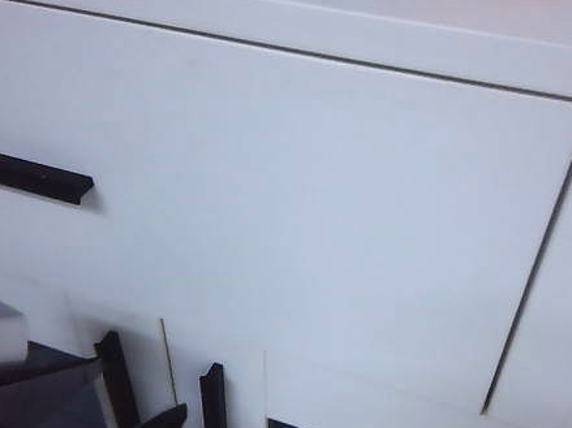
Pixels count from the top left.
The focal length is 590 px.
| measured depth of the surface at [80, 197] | 314 mm |
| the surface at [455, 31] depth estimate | 207 mm |
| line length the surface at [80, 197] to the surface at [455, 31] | 205 mm |
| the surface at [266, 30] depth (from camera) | 233 mm |
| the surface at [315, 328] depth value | 324 mm |
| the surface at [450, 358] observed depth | 300 mm |
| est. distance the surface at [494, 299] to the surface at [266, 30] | 155 mm |
